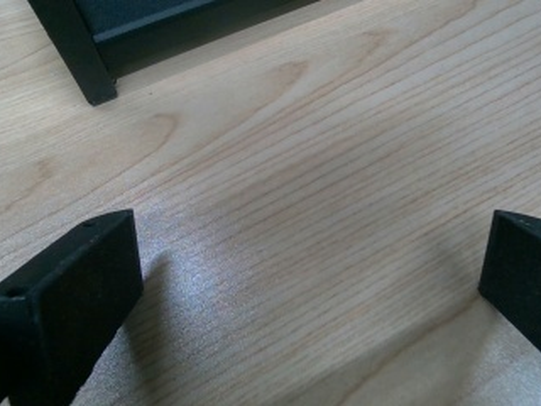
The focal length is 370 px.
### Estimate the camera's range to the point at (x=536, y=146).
112 mm

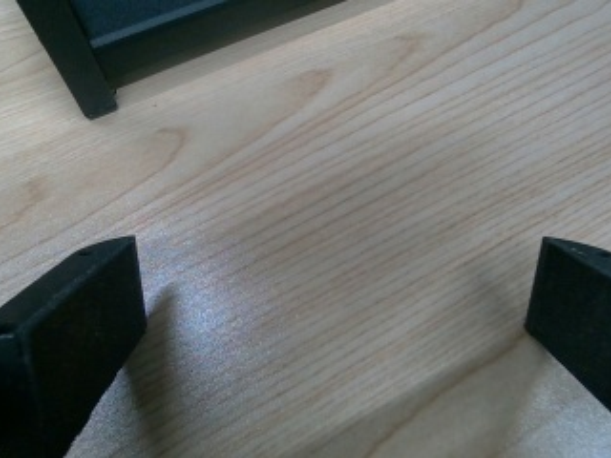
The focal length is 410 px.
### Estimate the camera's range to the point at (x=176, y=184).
104 mm

